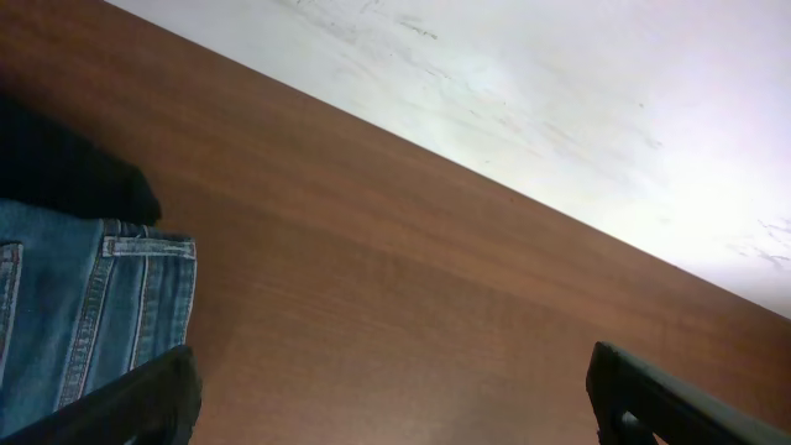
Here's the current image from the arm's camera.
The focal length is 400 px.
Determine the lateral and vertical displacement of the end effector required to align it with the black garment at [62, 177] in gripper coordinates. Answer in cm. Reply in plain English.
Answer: The alignment correction needed for the black garment at [62, 177] in gripper coordinates is 26.1 cm left and 3.2 cm down.
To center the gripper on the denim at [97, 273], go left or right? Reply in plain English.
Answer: Relative to the gripper, the denim at [97, 273] is on the left.
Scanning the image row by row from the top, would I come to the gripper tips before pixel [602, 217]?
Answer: No.
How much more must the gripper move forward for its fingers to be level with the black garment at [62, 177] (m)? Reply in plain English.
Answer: Along the tool axis, the black garment at [62, 177] sits beyond the tool tip by 0.223 m.
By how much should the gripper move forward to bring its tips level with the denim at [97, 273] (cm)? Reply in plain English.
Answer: To be level with the denim at [97, 273], the gripper must still advance 14.5 cm.
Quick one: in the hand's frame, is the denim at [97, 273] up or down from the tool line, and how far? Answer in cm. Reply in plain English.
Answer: The TCP, moving up or down in the gripper frame to center on the denim at [97, 273], needs to go 7.0 cm down.
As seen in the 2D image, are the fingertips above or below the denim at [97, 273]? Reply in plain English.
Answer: In the 2D image, the fingertips are below the denim at [97, 273].
